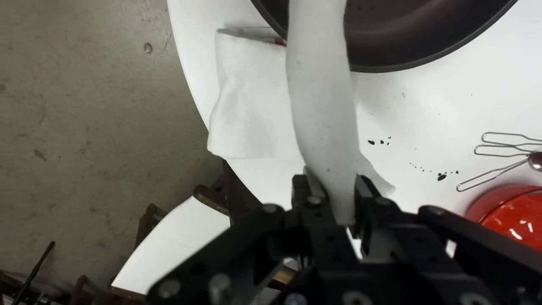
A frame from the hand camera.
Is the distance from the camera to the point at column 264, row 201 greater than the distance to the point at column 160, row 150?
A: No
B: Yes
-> A: No
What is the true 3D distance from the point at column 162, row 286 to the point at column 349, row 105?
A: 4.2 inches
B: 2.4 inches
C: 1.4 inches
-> A: 4.2 inches
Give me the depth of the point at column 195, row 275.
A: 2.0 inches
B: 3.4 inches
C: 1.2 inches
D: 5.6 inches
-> B: 3.4 inches
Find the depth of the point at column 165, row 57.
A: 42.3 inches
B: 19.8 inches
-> A: 42.3 inches
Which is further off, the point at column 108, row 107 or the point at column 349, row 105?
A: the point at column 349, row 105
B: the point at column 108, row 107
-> B: the point at column 108, row 107
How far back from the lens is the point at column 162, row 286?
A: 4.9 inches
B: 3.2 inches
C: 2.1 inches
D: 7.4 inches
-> B: 3.2 inches
